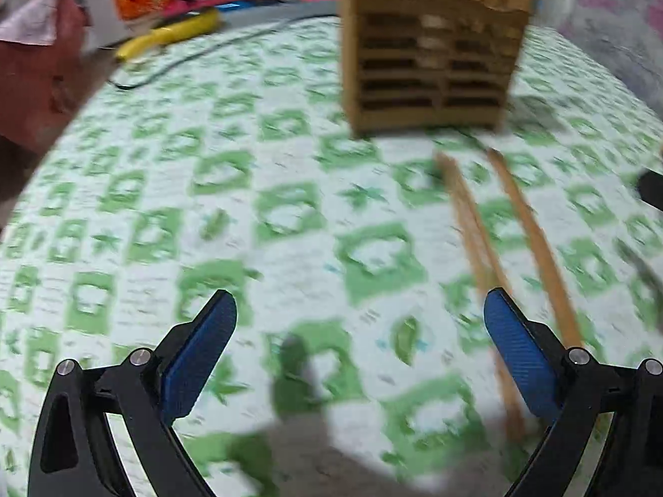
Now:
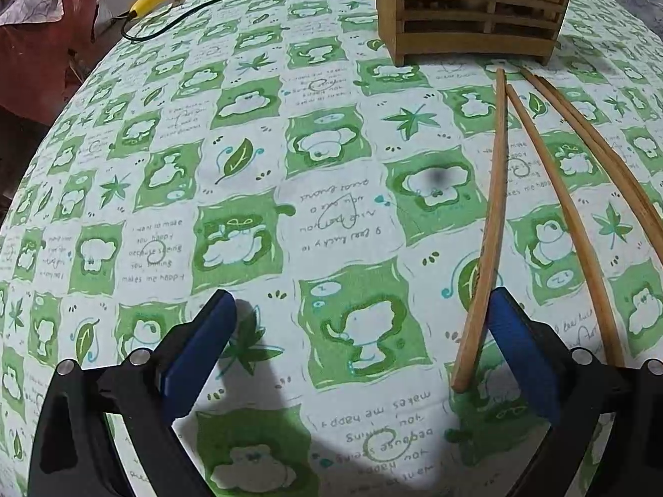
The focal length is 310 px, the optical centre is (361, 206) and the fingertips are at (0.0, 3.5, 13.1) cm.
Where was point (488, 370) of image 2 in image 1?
[416, 405]
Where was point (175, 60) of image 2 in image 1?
[158, 119]
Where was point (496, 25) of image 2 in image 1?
[448, 99]
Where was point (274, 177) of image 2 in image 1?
[244, 245]
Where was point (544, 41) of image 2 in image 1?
[494, 109]
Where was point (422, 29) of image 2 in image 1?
[378, 107]
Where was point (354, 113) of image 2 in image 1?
[313, 189]
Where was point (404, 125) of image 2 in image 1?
[355, 200]
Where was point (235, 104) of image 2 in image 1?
[211, 174]
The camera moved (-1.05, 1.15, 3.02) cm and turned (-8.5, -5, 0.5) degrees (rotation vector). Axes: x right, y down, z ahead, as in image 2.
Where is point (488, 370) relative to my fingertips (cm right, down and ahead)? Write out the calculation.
Match in image 1: (416, 405)
Lens distortion: too large to triangulate
Estimated depth ≈ 9.7 cm
Right of the camera ≈ 4.7 cm
Down from the camera ≈ 6.1 cm
Offset = (right, down, depth) - fingertips = (4.7, 6.1, 9.7) - (0.0, 3.5, 13.1) = (4.7, 2.6, -3.4) cm
Would closing now pinch that exact spot? maybe
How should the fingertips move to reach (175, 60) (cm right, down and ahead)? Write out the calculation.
Match in image 1: (158, 119)
Lens distortion: too large to triangulate
Estimated depth ≈ 23.0 cm
Right of the camera ≈ -17.6 cm
Down from the camera ≈ -13.8 cm
Offset = (right, down, depth) - fingertips = (-17.6, -13.8, 23.0) - (0.0, 3.5, 13.1) = (-17.6, -17.3, 9.9) cm
Would closing now pinch that exact spot? no
